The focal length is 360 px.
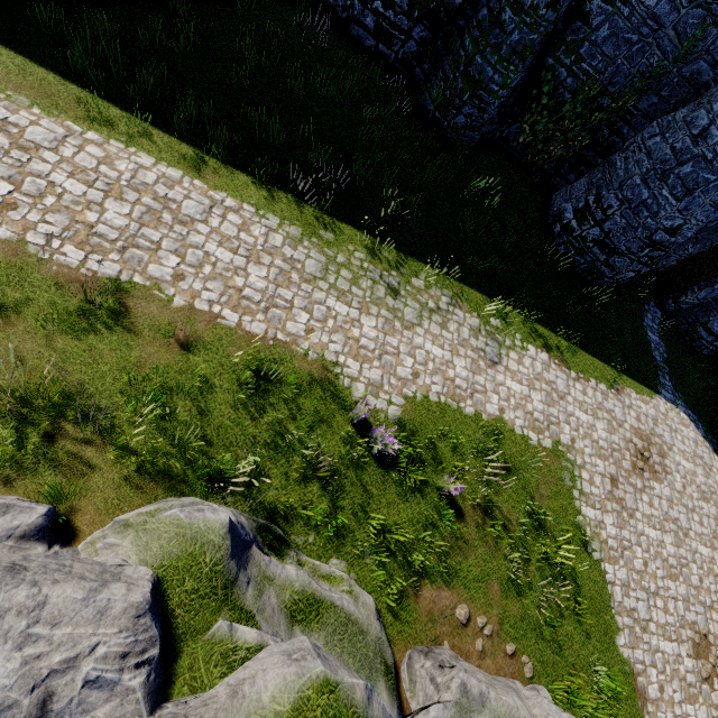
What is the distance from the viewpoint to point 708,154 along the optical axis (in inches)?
411

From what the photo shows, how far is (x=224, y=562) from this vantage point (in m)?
4.30

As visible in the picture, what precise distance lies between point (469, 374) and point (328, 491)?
493 cm

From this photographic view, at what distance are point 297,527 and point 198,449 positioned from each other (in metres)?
2.24

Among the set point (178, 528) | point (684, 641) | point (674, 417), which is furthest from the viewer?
point (674, 417)

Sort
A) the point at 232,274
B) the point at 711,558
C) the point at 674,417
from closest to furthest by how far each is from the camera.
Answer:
1. the point at 232,274
2. the point at 711,558
3. the point at 674,417

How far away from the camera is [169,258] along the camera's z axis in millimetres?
7020

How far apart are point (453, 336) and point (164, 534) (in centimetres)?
790

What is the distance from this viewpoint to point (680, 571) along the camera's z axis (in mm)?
10758

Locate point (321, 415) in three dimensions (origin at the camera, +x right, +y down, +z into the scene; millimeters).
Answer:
(-763, 1151, 7293)

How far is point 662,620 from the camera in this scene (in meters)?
9.76

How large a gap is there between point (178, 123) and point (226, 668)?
9.91 metres

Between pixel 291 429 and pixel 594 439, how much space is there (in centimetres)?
944

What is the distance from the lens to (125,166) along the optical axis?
722cm

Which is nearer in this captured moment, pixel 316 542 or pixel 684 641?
pixel 316 542

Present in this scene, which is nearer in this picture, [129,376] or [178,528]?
[178,528]

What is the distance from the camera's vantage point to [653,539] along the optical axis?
35.0 feet

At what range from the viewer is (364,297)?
29.0 ft

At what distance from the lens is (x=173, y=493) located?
5484 mm

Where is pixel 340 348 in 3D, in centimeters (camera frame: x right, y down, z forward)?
(-42, -24, 806)

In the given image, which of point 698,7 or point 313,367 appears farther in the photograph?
point 698,7

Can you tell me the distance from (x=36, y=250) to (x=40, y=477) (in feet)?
12.6

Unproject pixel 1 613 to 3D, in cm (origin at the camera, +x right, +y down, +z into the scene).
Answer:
(-277, 197, 278)
